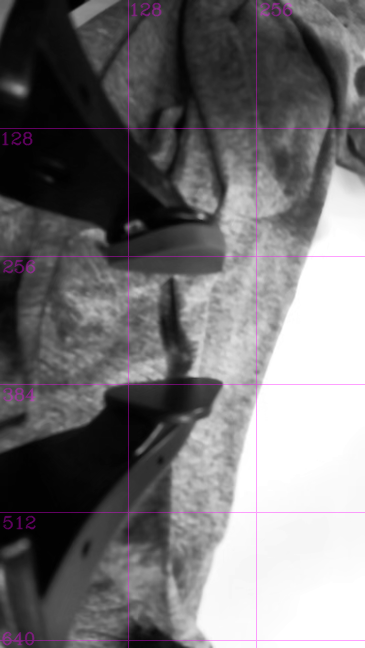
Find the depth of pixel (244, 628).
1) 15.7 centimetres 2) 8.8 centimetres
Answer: 1) 15.7 centimetres
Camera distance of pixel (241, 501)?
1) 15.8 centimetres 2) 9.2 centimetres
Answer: 1) 15.8 centimetres
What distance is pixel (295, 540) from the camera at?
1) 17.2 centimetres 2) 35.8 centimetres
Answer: 1) 17.2 centimetres
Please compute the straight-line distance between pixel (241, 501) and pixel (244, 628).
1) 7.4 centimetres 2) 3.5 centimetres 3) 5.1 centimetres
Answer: 1) 7.4 centimetres
